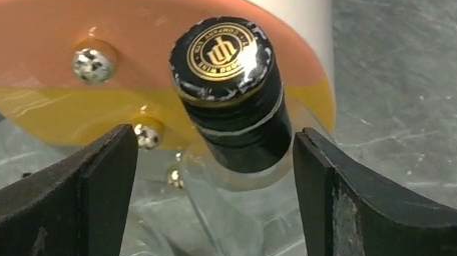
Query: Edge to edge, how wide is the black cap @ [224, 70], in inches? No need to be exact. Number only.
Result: 1
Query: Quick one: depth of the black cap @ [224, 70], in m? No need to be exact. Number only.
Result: 0.11
